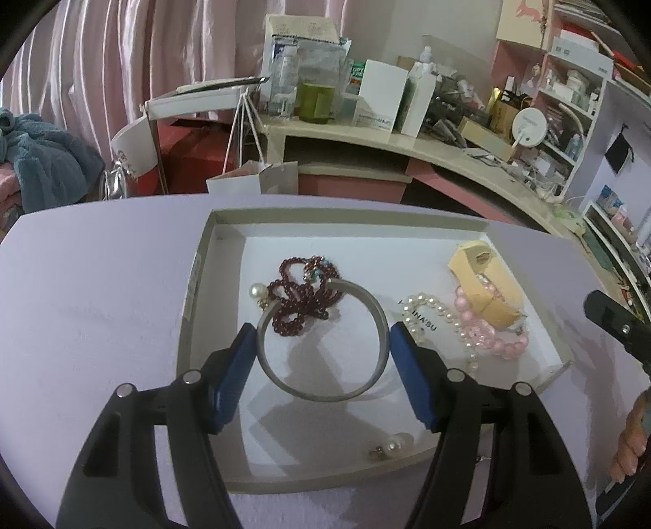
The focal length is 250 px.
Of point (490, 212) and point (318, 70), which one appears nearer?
point (318, 70)

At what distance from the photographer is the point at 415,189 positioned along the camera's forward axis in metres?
0.643

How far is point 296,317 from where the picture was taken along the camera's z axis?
6.29 inches

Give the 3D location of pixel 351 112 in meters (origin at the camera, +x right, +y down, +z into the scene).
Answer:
(0.066, -0.384, 0.543)

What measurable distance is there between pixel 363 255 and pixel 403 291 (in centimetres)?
4.6

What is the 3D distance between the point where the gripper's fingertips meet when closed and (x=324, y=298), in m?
0.044

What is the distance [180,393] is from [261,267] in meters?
0.131

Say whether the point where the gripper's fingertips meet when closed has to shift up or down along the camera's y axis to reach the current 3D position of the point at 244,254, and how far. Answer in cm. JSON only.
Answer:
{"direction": "up", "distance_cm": 4.3}

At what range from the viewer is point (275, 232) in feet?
0.686

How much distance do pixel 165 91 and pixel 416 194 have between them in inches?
34.76

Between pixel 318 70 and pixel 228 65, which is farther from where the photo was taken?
pixel 228 65

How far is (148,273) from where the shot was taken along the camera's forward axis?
0.542 ft

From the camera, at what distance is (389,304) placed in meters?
0.181

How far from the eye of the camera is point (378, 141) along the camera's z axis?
1.671ft

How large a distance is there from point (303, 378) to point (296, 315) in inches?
1.66

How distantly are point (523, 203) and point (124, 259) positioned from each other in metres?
0.769

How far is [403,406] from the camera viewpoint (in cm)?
12.9

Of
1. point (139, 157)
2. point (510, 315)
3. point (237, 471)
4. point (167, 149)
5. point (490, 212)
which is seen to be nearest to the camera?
point (237, 471)

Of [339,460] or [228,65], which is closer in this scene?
[339,460]

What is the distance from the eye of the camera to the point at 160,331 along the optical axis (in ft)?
0.448

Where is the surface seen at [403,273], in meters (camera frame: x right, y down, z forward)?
(0.067, 0.007, 0.205)

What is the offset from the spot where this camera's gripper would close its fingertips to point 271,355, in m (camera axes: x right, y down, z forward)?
(-0.032, 0.019, 0.011)

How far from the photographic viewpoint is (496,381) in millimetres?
142

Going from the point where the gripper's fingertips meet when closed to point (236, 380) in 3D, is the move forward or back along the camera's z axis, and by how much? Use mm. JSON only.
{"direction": "back", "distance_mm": 53}

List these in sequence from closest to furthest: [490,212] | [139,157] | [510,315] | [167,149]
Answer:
1. [510,315]
2. [139,157]
3. [167,149]
4. [490,212]

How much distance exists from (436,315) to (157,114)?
56.4 cm

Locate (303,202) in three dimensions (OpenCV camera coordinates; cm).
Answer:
(-2.3, -6.7, 25.7)
